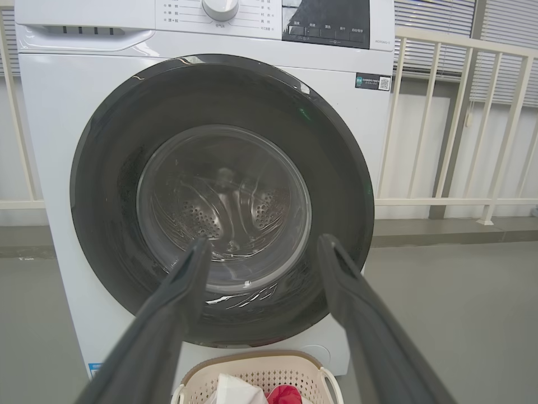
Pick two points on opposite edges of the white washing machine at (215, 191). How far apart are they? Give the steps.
Actual span ≈ 54.1 cm
Opposite edges: (42, 191), (375, 191)
Apparent span = 375 − 42 = 333 px
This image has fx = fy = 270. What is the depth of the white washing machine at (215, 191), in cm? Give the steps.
Depth = focal length × actual span / apparent span = 270 × 54.1 / 333 = 43.9 cm
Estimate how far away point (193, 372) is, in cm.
55.3
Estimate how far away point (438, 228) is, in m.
1.637
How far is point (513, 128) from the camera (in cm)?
154.8
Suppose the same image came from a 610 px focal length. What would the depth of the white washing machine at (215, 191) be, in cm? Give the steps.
Depth = focal length × actual span / apparent span = 610 × 54.1 / 333 = 99.1 cm
